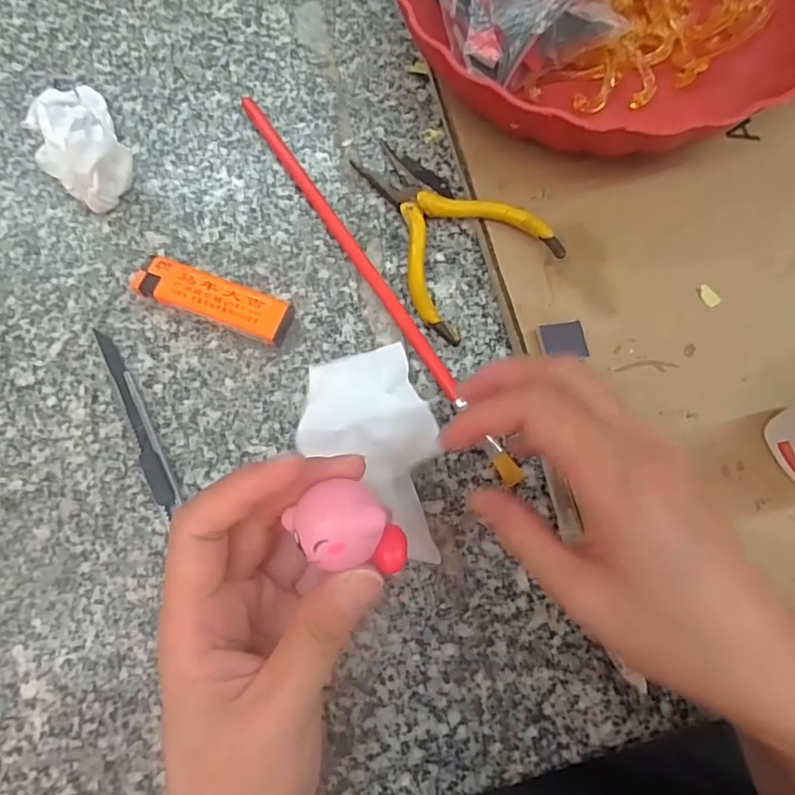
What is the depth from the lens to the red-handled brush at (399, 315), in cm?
28.1
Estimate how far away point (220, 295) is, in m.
0.27
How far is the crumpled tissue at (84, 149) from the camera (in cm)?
28.3
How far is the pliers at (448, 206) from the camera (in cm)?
28.2
